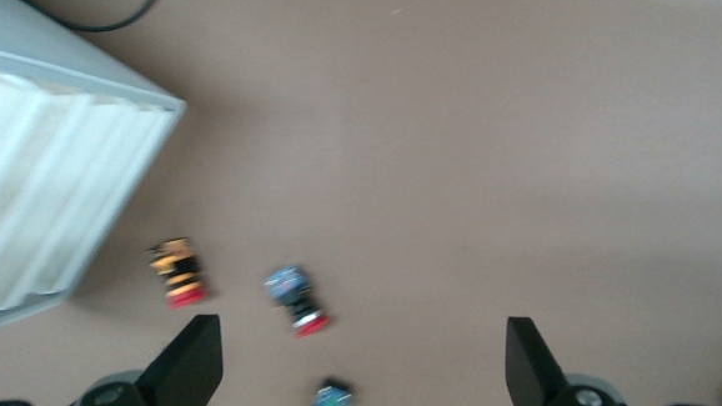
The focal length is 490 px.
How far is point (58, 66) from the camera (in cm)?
36.9
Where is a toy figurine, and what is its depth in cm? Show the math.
Pixel: (292, 296)
Opposite edges: (280, 269), (312, 332)
Span in pixels = sqrt((312 - 280)^2 + (332 - 269)^2) = 71 px
Actual span: about 8.1 cm
Distance = focal length * actual span / span in pixels = 490 * 8.1 / 71 = 55.9 cm
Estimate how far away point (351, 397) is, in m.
0.56
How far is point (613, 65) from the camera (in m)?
0.55
